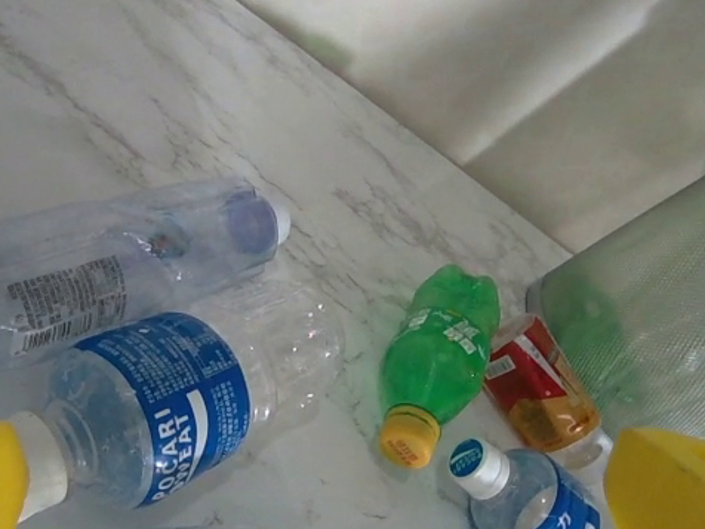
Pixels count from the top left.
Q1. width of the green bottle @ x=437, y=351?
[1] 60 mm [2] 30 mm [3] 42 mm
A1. 1

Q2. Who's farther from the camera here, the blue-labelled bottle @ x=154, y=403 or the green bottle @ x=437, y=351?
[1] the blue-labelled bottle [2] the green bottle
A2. 2

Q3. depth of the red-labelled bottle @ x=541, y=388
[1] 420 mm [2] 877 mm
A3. 1

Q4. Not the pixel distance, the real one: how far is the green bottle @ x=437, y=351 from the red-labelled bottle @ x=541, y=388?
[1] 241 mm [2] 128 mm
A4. 2

